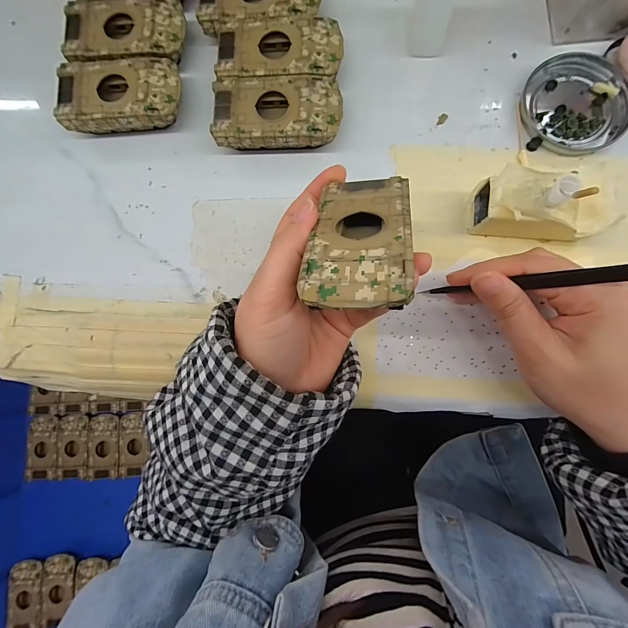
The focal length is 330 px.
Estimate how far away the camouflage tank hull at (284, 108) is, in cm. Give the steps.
Endpoints: (213, 114), (342, 111)
Real size ≈ 10.2 cm
Size in pixels = sqrt((342 - 213)^2 + (114 - 111)^2) = 129 px
Distance = focal length * real size / size in pixels = 330 * 10.2 / 129 = 26.1 cm
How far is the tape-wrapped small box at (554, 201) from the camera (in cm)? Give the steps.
Endpoints: (470, 207), (619, 210)
Real size ≈ 10.1 cm
Size in pixels = sqrt((619 - 470)^2 + (210 - 207)^2) = 149 px
Distance = focal length * real size / size in pixels = 330 * 10.1 / 149 = 22.4 cm
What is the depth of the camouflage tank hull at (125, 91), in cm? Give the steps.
Endpoints: (57, 100), (181, 91)
Real size ≈ 10.2 cm
Size in pixels = sqrt((181 - 57)^2 + (100 - 91)^2) = 124 px
Distance = focal length * real size / size in pixels = 330 * 10.2 / 124 = 27.1 cm
